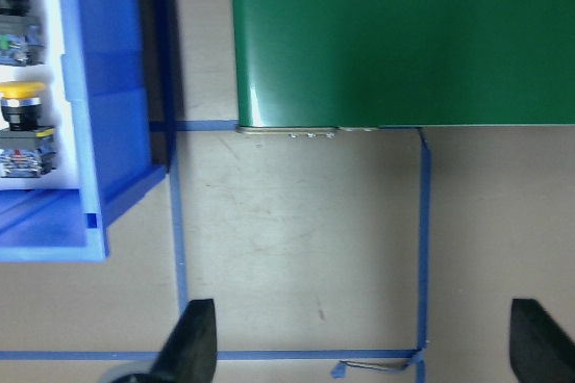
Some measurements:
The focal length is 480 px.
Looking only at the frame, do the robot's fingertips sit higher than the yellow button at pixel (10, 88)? no
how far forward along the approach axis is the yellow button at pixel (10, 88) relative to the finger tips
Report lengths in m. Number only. 0.232
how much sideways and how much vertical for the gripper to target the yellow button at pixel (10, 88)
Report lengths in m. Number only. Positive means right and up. -0.269, 0.068
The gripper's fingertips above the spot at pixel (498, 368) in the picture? yes
